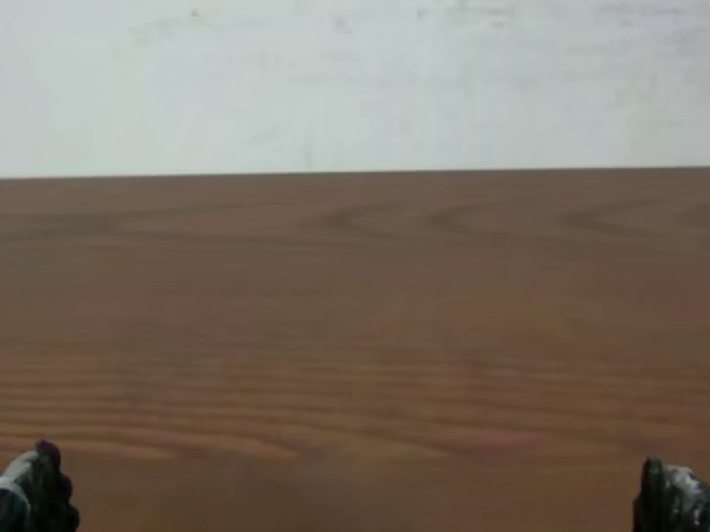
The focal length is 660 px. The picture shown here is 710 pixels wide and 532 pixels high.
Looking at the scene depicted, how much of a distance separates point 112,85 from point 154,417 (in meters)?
0.36

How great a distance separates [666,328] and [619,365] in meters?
0.05

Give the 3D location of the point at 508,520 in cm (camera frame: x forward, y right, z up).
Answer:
(28.7, 6.7, -11.2)

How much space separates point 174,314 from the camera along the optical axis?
16.93 inches

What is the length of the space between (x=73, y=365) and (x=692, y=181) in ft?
1.73

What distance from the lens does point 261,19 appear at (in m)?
0.56

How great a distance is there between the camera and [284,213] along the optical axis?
55.3 cm

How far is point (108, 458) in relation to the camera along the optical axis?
0.33 meters

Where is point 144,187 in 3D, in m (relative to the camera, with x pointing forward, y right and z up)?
(0.612, -0.196, 0.073)

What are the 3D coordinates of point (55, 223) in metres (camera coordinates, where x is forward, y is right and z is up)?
(0.551, -0.251, 0.035)

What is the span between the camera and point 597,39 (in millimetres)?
561

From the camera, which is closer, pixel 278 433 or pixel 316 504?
pixel 316 504

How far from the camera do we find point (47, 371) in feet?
1.26

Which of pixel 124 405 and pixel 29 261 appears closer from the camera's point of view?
pixel 124 405

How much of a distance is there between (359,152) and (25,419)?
374 mm

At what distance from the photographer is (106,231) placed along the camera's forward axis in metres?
0.54

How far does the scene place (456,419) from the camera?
341 millimetres

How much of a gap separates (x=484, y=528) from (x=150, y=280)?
0.29m

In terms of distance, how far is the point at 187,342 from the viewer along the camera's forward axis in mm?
403

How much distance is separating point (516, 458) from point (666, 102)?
1.352 ft

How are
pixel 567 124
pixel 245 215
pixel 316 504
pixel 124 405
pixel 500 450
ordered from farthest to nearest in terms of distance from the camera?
pixel 567 124
pixel 245 215
pixel 124 405
pixel 500 450
pixel 316 504

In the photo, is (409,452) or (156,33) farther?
(156,33)

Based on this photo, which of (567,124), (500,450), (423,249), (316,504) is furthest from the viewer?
(567,124)
